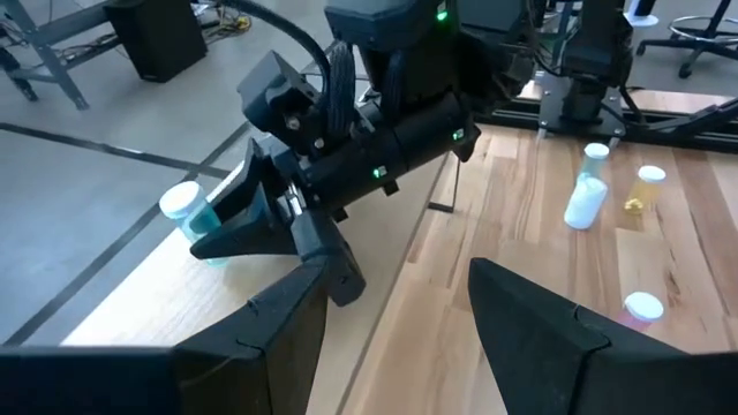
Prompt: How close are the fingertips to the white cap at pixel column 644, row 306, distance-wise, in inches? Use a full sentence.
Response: From the fingertips, the distance to the white cap at pixel column 644, row 306 comes to 12.7 in.

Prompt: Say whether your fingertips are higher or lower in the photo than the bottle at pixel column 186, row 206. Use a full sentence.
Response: In the photo, the fingertips appear lower than the bottle at pixel column 186, row 206.

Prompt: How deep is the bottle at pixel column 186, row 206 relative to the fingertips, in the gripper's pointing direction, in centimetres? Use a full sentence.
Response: To be level with the bottle at pixel column 186, row 206, the gripper must still advance 11.8 cm.

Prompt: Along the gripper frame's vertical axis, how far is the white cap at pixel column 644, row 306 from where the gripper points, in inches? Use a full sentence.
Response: For the arm to point straight at the white cap at pixel column 644, row 306, its up/down shift in the gripper's frame is 5.3 in down.

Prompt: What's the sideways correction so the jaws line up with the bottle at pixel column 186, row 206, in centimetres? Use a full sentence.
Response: The lateral move that lines the hand up with the bottle at pixel column 186, row 206 is 12.4 cm left.

